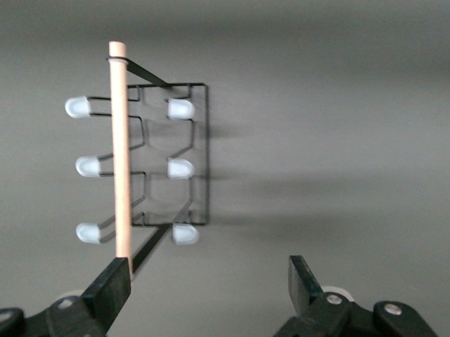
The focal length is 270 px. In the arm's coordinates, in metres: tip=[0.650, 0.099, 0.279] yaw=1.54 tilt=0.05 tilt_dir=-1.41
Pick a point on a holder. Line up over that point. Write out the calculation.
Holder: pixel (181, 168)
Where the gripper would land: (230, 192)
Gap right in the image: about -0.044 m
Gap up in the image: about 0.054 m
Image right, in the arm's axes = (cos(yaw), sin(yaw)) = (cos(1.54), sin(1.54)) = (0.031, 1.000)
Image up, in the arm's axes = (-sin(yaw), cos(yaw)) = (-1.000, 0.031)
Move = gap right * image right + gap up * image up = -0.044 * (0.031, 1.000) + 0.054 * (-1.000, 0.031) = (-0.055, -0.042) m
Target = tip + move = (0.650, 0.099) + (-0.055, -0.042) = (0.595, 0.057) m
Distance to move = sqrt((-0.055)^2 + (-0.042)^2) = 0.069 m
Lined up already (within 0.02 m)? 0.069 >= 0.02, so no
